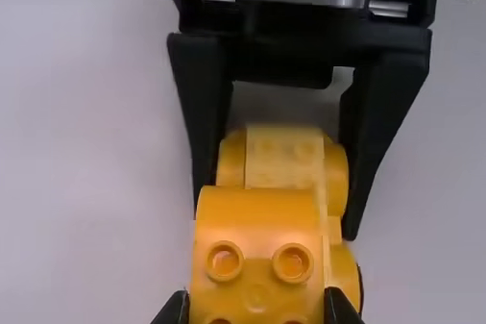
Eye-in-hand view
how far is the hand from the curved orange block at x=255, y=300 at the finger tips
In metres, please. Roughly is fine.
0.01 m.
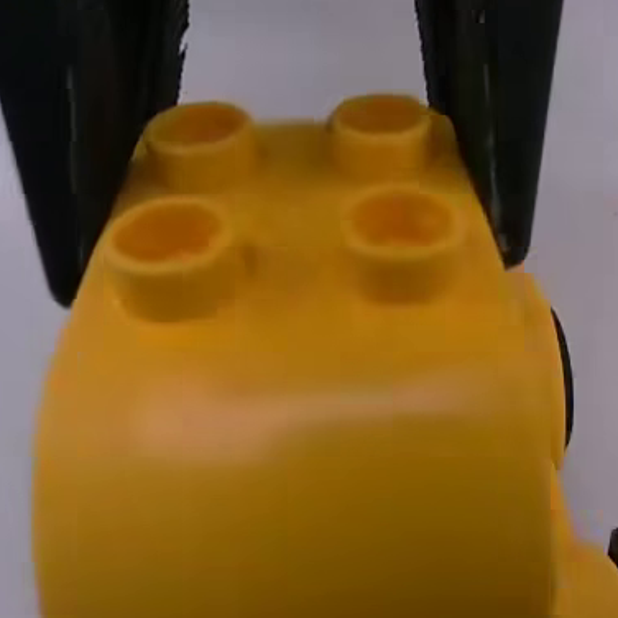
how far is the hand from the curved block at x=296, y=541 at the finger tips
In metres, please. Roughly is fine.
0.06 m.
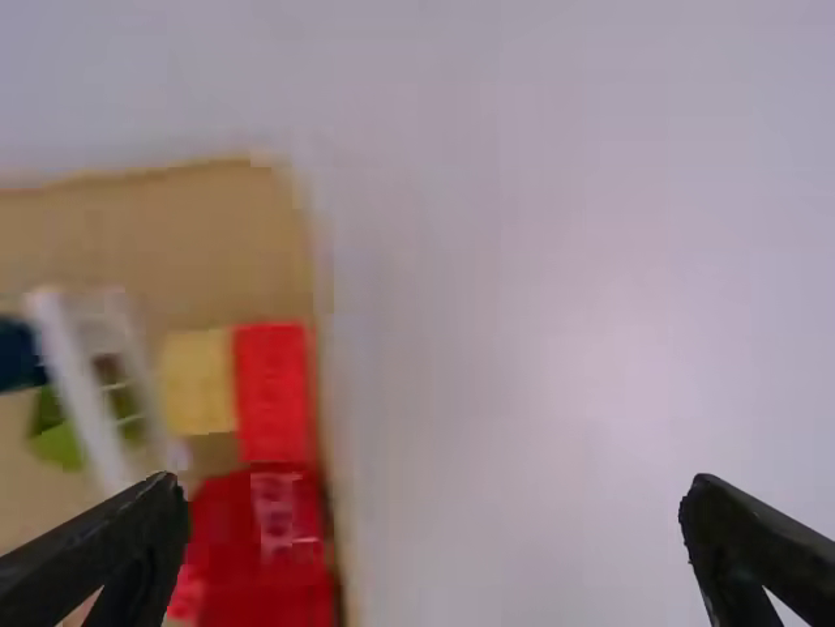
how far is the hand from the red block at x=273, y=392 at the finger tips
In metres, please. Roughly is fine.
0.16 m.
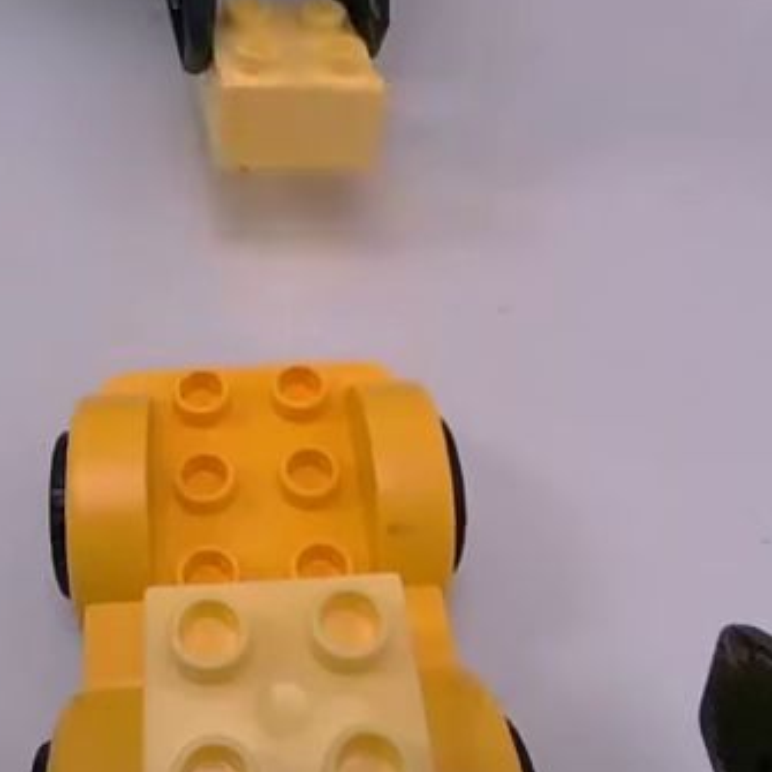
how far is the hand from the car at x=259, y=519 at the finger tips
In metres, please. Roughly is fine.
0.04 m.
